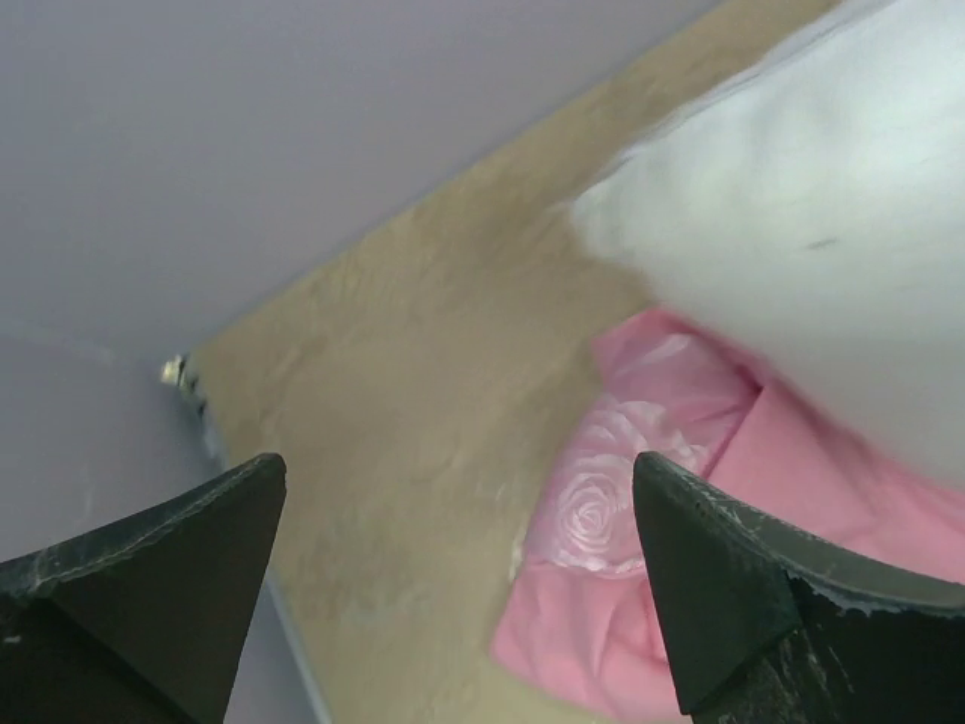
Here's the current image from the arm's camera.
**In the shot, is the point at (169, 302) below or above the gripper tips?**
The point at (169, 302) appears above the gripper tips in the shot.

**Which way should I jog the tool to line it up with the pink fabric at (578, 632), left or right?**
Right, no doubt.

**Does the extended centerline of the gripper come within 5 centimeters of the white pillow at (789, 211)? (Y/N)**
N.

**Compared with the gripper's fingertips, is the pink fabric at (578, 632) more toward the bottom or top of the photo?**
The pink fabric at (578, 632) is nearer the bottom of the photo than the gripper's fingertips.

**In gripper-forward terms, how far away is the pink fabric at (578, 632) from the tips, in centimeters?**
Around 5.8 centimeters to go.

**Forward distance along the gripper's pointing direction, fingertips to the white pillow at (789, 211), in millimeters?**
About 104 millimeters.

